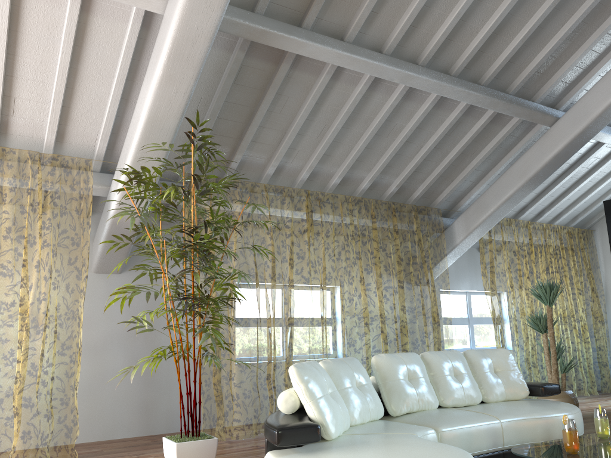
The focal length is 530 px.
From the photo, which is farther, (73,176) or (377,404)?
(73,176)

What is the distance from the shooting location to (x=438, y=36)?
4791 millimetres

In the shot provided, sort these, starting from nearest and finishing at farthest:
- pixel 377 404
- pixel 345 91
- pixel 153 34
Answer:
pixel 377 404 → pixel 153 34 → pixel 345 91

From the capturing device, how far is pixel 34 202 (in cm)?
1096

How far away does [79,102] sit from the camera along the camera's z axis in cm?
445

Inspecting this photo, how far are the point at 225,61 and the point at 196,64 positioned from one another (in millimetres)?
772

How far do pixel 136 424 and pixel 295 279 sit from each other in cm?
580

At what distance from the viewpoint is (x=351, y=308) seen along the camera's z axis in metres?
10.8

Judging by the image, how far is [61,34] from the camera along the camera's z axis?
3940mm

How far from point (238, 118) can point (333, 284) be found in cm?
605

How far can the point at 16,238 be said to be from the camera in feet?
35.5

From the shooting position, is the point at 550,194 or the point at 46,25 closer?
the point at 46,25

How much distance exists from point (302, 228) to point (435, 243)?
316 cm

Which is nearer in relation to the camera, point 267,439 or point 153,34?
point 267,439

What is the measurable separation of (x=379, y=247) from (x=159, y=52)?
8.50 m

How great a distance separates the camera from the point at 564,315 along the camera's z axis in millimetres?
18917

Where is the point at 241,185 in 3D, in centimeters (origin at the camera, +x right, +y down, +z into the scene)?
(-133, -91, 1101)

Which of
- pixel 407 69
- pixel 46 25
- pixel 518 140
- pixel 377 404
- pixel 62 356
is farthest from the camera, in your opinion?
pixel 62 356

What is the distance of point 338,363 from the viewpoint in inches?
137

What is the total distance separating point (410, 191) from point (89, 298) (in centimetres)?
396

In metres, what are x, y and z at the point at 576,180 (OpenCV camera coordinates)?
(3.89, -0.69, 7.59)

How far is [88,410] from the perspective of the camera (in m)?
5.18

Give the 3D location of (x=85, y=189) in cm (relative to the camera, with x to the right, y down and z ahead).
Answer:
(-454, -80, 1089)
